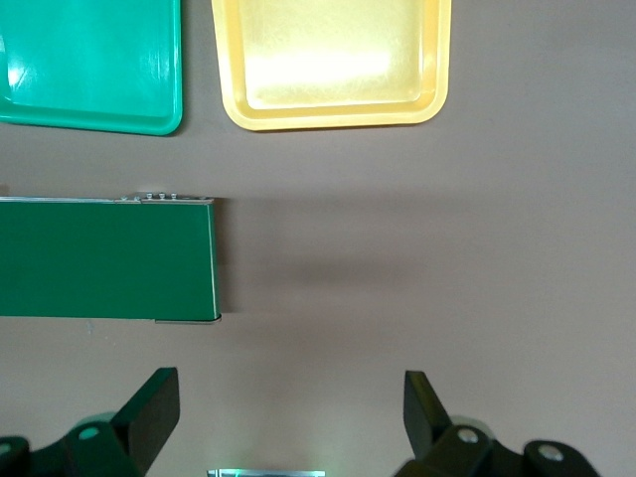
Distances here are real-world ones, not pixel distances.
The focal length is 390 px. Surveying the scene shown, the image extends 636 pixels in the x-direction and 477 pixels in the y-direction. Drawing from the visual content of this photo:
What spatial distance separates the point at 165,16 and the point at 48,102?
0.19 metres

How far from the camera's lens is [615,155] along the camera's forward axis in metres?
0.49

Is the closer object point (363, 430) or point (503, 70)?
point (503, 70)

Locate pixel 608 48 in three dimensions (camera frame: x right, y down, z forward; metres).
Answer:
(0.343, -0.229, 0.455)

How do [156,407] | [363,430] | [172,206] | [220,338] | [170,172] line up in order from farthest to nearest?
[363,430], [220,338], [170,172], [172,206], [156,407]

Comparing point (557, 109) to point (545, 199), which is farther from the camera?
point (545, 199)

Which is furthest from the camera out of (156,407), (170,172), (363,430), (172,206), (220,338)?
(363,430)

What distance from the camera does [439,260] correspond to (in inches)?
20.93

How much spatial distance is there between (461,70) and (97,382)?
0.69 metres

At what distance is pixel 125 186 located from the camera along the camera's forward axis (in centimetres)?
51.0

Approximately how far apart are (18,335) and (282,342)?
1.313ft

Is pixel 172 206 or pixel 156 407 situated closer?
pixel 156 407

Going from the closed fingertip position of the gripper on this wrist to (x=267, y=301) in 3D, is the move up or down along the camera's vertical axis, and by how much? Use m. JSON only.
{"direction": "down", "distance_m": 0.028}

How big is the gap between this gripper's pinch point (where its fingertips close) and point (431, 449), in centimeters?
7.5

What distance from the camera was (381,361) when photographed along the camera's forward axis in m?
0.58

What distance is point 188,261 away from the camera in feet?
1.53

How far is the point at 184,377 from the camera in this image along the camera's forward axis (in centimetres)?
59.1

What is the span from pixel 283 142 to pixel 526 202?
1.079ft

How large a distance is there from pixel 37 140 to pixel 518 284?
677mm

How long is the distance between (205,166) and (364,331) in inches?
12.62

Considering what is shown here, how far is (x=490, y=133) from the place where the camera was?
19.06 inches

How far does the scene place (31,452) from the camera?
104 millimetres

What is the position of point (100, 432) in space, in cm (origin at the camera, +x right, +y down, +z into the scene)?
(-6.2, 5.4, 10.7)

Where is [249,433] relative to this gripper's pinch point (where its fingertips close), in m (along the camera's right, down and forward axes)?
(-0.103, 0.253, 0.454)

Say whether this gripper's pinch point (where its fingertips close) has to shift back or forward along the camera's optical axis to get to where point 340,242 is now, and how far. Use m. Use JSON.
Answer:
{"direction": "forward", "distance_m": 0.363}

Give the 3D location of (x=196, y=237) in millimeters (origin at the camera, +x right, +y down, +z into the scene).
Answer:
(-148, -4, 458)

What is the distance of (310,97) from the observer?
47.5 centimetres
